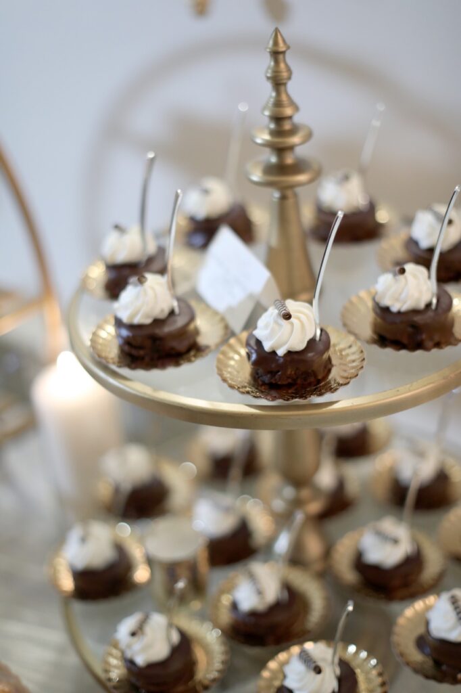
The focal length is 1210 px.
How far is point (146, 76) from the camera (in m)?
0.962
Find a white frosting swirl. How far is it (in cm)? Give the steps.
Pixel: (147, 637)
Endpoints: (115, 635), (180, 639)
Apparent size = √((180 − 115)² + (639 − 635)²) = 65 px
Actual size ≈ 4.0 cm
Depth = focal length × actual size / apparent size = 1210 × 4.0 / 65 = 74.5 cm
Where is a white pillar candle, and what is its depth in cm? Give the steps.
Pixel: (74, 430)
Endpoints: (65, 351), (82, 518)
Apparent size = √((82 − 65)² + (518 − 351)²) = 168 px
Actual size ≈ 13.2 cm
Depth = focal length × actual size / apparent size = 1210 × 13.2 / 168 = 95.1 cm
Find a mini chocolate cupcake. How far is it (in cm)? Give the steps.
Pixel: (153, 323)
Endpoints: (136, 279), (168, 363)
Apparent size = √((168 − 136)² + (363 − 279)²) = 90 px
Actual size ≈ 5.2 cm
Depth = focal length × actual size / apparent size = 1210 × 5.2 / 90 = 69.9 cm
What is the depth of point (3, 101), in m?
1.078
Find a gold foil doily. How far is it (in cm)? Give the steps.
Pixel: (336, 378)
Endpoints: (217, 373), (364, 363)
Apparent size = √((364 − 217)² + (373 − 363)²) = 147 px
Actual size ≈ 8.2 cm
Depth = focal length × actual size / apparent size = 1210 × 8.2 / 147 = 67.5 cm
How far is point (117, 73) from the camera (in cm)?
97.9
